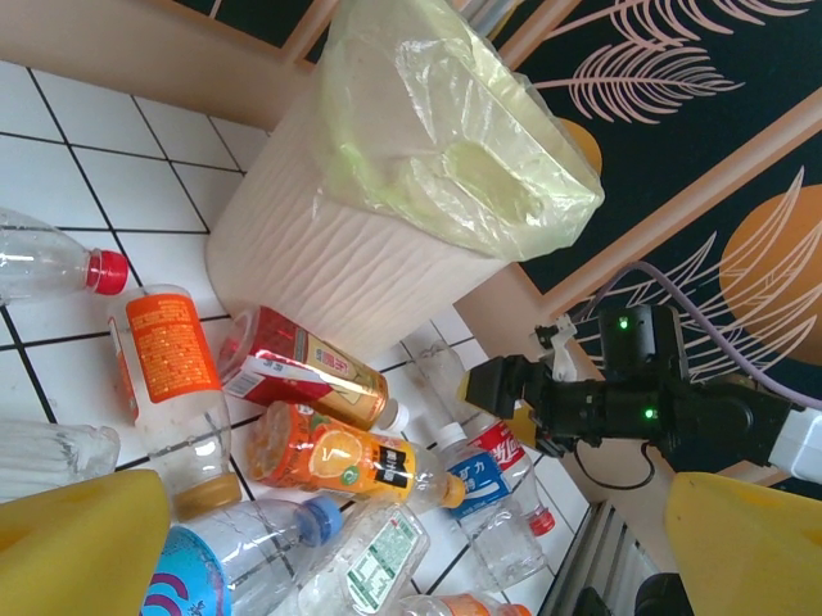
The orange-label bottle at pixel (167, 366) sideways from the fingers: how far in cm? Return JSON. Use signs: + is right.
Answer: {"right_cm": -15.8}
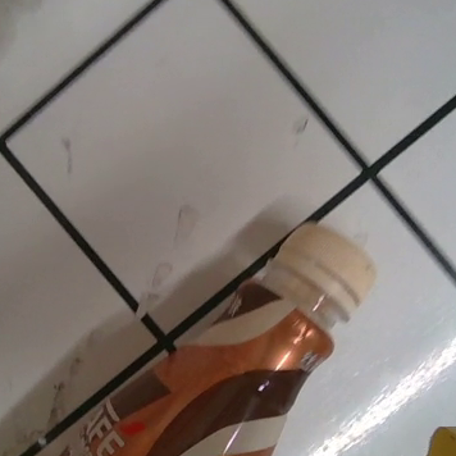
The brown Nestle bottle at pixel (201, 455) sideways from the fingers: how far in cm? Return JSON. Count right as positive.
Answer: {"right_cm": 0.7}
